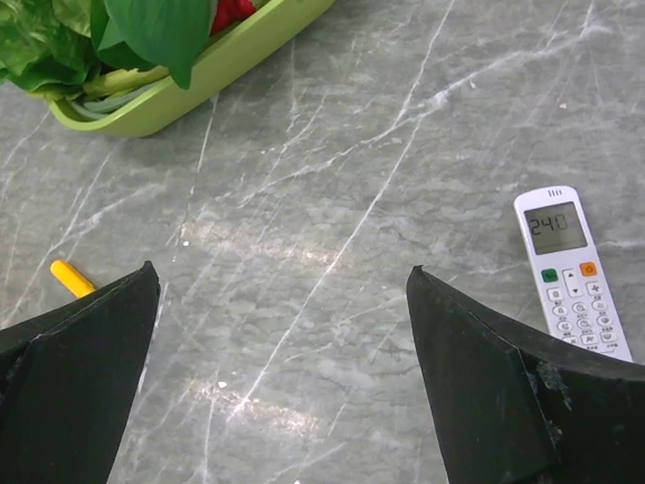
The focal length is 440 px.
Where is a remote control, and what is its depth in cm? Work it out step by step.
Pixel: (574, 292)
Endpoints: (537, 289), (601, 269)
Apparent span = sqrt((601 - 537)^2 + (289 - 269)^2) = 67 px
Real span ≈ 4.7 cm
Depth = focal length * real span / apparent span = 440 * 4.7 / 67 = 30.9 cm
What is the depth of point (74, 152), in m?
0.520
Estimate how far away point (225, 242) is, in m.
0.436
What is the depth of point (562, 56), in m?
0.382
